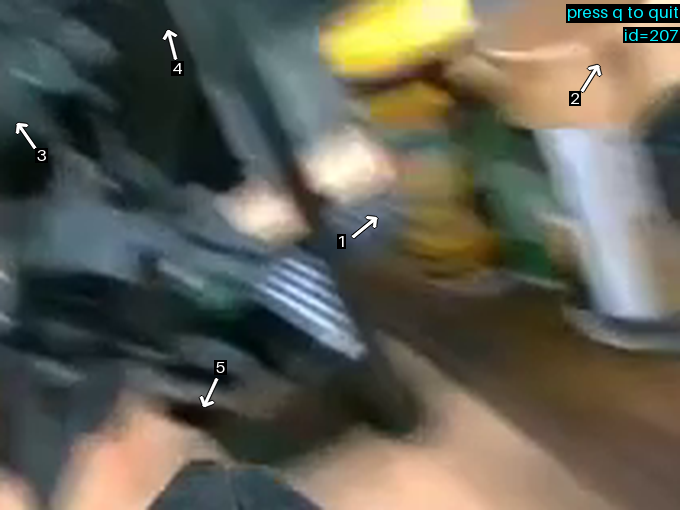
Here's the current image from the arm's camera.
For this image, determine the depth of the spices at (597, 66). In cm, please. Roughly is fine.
31 cm
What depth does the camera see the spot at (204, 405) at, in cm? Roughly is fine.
56 cm
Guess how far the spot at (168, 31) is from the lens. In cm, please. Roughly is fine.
104 cm
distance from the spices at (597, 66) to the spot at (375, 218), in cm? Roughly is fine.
21 cm
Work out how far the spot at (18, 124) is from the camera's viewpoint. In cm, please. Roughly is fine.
48 cm
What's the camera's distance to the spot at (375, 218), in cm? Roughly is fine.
51 cm
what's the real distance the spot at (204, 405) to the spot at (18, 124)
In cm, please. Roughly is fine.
18 cm
